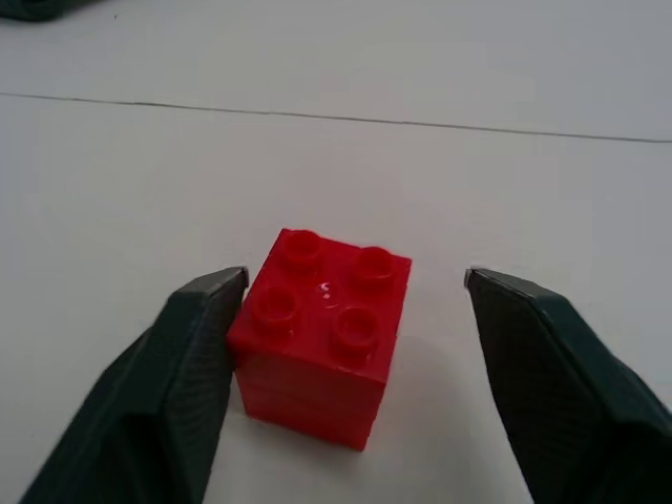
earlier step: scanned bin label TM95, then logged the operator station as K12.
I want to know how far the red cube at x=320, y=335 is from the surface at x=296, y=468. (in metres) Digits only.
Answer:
0.036
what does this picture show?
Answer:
a red toy building block with four studs on top sits between two dark gripper fingers on a pale surface.
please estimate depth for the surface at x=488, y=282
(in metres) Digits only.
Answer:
0.088
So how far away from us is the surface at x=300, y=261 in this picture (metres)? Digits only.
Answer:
0.090
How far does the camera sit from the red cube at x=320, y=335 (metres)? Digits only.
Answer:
0.082
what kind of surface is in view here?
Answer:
a plain white or light grey surface
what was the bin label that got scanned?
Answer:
TM95
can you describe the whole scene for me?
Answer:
two dark gripper fingers reach in from the bottom of the view, with a red studded toy block between them, closer to the left finger. the surface is pale and mostly bare, with a thin dark line running across it. a bit of something dark pokes in at the top left corner.
